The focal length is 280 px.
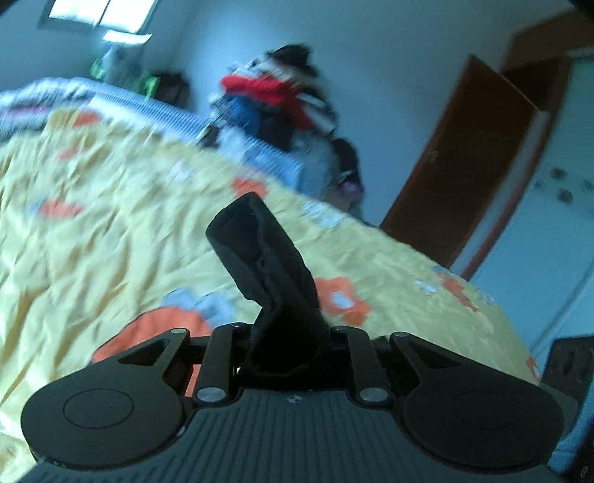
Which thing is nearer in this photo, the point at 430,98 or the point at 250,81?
the point at 250,81

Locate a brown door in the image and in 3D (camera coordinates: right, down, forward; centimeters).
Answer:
[457,167], at (154.8, -80.1, 228.1)

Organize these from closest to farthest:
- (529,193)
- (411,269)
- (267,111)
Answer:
(411,269) < (529,193) < (267,111)

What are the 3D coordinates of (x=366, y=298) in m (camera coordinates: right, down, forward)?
(0.119, 0.080, 0.457)

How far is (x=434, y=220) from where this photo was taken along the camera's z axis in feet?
8.316

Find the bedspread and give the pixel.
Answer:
(111, 222)

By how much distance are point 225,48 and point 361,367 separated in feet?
9.954

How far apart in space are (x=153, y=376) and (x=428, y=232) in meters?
2.876

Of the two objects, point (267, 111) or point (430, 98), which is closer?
point (267, 111)

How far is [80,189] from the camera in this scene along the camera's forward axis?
343 mm

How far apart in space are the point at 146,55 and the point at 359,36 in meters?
2.025

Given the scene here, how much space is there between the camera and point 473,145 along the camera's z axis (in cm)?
214.0

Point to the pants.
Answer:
[263, 253]

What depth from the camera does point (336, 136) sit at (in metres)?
2.425

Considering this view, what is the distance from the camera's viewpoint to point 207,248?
0.387 meters

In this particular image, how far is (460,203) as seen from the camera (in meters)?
2.413

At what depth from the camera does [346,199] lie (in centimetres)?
233.5

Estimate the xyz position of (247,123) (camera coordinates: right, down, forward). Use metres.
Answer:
(-0.318, -0.829, 1.674)

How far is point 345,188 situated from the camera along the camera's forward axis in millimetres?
2300

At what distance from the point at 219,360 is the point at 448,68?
9.677ft
